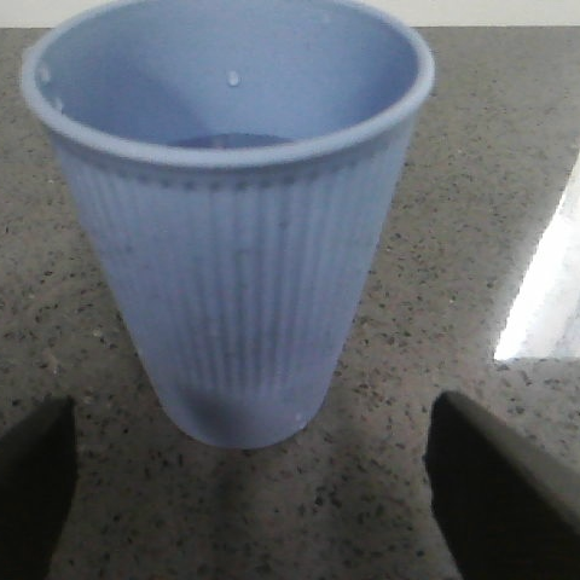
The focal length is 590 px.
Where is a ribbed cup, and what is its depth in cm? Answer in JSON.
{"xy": [232, 230], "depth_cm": 10.2}
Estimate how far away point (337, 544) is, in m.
0.156
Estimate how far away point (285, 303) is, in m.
0.120
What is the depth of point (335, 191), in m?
0.104
